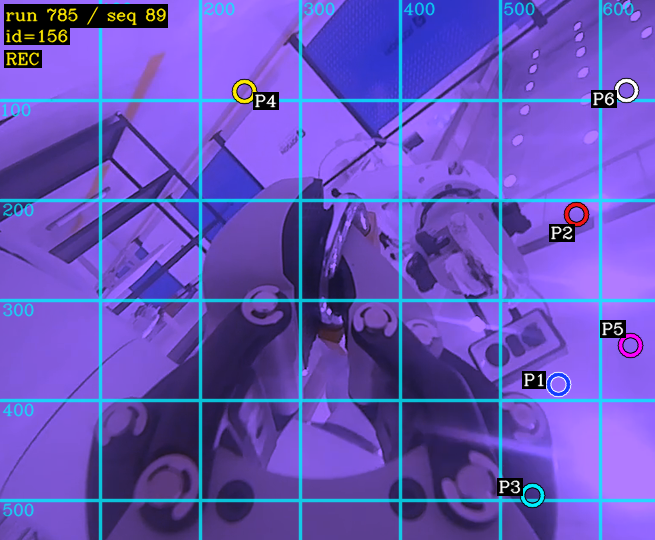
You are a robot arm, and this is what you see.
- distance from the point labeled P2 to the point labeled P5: 192 centimetres
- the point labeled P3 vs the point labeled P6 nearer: the point labeled P3
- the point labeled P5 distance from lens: 439 centimetres
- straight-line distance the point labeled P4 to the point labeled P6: 560 centimetres
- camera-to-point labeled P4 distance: 390 centimetres
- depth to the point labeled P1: 484 centimetres
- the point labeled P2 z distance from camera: 548 centimetres
